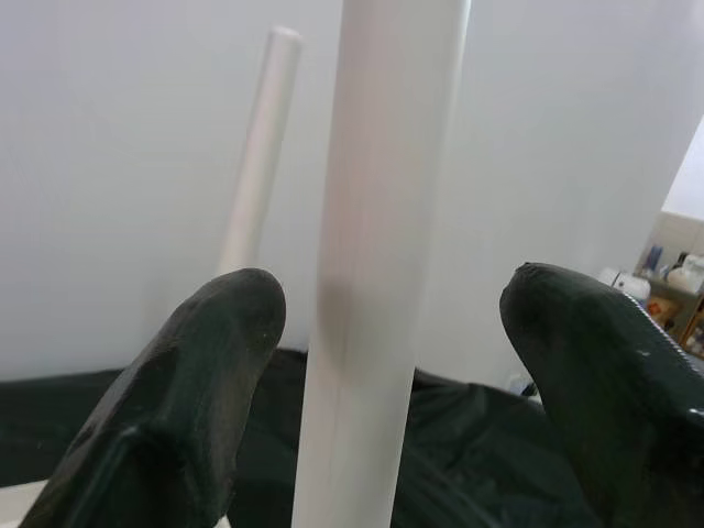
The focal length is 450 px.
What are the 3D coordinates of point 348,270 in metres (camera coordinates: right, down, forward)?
(-0.001, 0.001, 0.107)

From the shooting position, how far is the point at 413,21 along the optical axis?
9.6cm

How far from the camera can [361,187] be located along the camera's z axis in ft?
0.340

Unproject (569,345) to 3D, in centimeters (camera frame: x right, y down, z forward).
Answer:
(3.6, 1.4, 7.2)

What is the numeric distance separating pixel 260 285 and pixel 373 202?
0.033m

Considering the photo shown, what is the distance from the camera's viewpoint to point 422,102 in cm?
10.0

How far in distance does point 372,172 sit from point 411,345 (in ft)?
0.149

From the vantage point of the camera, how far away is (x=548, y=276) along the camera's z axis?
8.8 cm

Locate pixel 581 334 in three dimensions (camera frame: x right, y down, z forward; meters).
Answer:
(0.036, 0.011, 0.069)

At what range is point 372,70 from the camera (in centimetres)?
10.0

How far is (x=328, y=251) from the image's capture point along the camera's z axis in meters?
0.111

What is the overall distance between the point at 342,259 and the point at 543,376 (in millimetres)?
52

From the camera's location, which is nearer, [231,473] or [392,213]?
[231,473]

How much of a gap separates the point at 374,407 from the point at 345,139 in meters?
0.068

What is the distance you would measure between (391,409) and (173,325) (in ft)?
0.221

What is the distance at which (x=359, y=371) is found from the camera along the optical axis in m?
0.109

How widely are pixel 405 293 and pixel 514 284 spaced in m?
0.025

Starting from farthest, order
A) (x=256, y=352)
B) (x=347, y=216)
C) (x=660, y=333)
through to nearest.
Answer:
(x=347, y=216) > (x=256, y=352) > (x=660, y=333)

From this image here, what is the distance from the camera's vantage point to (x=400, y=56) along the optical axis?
9.8cm

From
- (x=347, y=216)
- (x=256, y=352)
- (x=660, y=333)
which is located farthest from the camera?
(x=347, y=216)

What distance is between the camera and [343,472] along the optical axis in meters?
0.118

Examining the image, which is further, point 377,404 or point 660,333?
point 377,404

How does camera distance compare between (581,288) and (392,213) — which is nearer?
(581,288)
